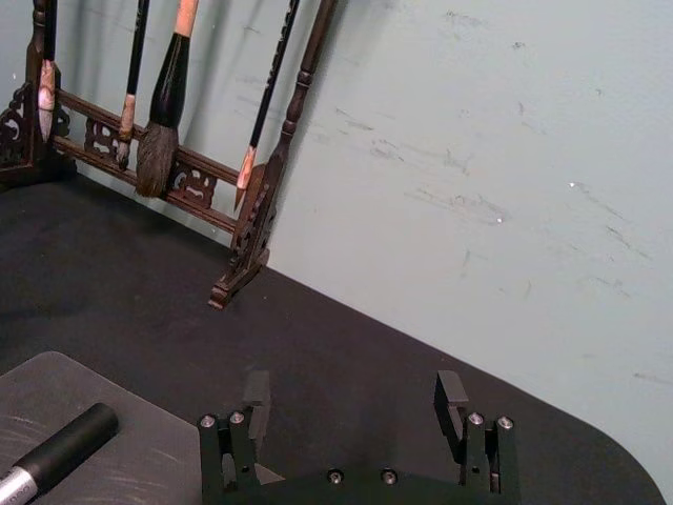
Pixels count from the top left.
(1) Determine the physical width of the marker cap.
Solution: 0.020 metres
